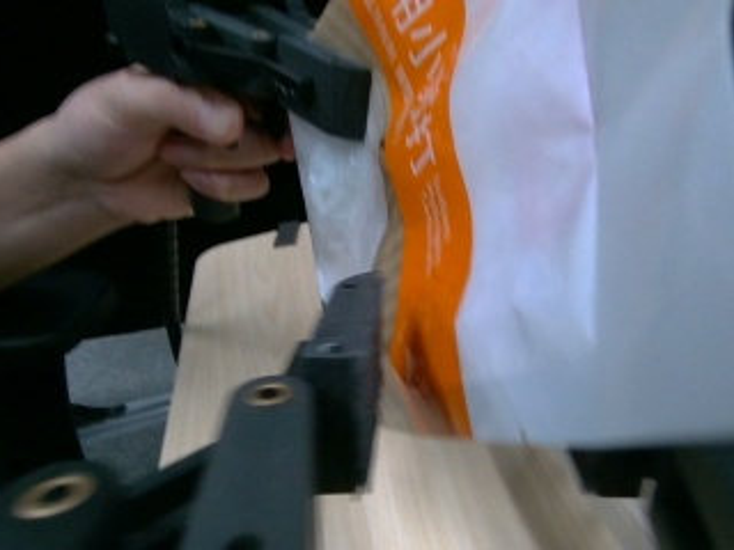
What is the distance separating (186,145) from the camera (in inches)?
9.54

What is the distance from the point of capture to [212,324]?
1.278 ft

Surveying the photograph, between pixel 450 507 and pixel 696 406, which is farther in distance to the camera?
pixel 450 507

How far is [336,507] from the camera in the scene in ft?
0.79

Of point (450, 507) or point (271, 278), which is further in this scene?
point (271, 278)

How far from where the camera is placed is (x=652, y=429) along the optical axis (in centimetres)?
5.9

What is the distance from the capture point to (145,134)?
23.6 centimetres

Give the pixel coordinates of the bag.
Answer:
(567,230)

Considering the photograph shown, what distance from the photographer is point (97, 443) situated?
1.23 metres

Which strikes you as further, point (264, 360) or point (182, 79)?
point (264, 360)

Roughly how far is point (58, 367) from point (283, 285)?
0.18 metres

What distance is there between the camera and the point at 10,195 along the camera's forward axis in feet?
0.93

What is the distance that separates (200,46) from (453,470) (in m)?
0.21

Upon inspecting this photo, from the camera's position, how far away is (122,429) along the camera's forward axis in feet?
4.08

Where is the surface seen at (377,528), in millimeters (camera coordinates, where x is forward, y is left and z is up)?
(228, -5, -116)

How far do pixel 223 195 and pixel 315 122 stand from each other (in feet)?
0.33

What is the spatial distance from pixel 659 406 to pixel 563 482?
19.3 centimetres

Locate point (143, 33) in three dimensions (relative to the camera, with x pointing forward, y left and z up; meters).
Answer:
(0.195, 0.084, 0.091)
